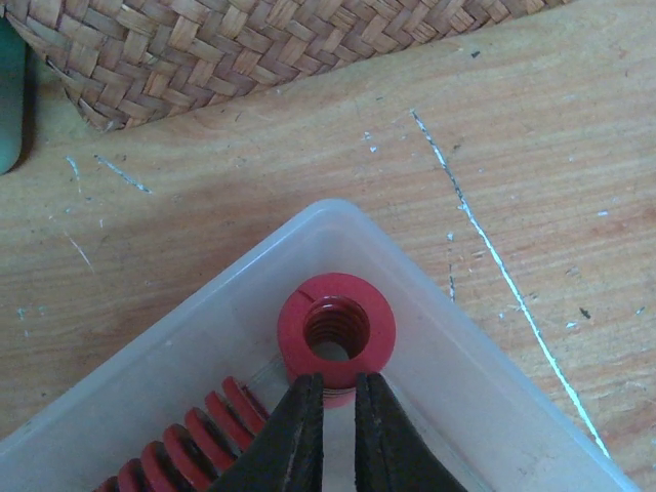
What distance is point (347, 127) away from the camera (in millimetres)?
189

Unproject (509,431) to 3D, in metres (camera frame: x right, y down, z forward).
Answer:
(0.063, 0.064, 0.142)

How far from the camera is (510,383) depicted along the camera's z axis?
14.8 centimetres

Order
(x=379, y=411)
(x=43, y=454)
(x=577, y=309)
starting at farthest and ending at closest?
(x=577, y=309) > (x=43, y=454) > (x=379, y=411)

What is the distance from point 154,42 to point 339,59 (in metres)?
0.079

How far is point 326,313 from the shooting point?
0.120 meters

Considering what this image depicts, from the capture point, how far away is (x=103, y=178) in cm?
17.7

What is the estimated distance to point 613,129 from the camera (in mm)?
191

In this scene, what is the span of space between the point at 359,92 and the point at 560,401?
15.9cm

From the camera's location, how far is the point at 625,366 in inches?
5.92

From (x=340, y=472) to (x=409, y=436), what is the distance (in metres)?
0.087

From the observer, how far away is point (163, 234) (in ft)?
0.549

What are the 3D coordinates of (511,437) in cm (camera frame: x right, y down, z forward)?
(6.3, 6.6, 14.1)

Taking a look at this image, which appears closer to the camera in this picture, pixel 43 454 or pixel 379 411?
pixel 379 411

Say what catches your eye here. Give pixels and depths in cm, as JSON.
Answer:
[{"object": "upright large spring", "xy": [381, 332], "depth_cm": 10.7}, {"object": "tray", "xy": [431, 350], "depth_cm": 15.2}]

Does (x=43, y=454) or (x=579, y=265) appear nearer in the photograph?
(x=43, y=454)

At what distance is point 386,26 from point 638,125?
0.431 feet

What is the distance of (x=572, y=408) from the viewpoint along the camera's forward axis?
144mm
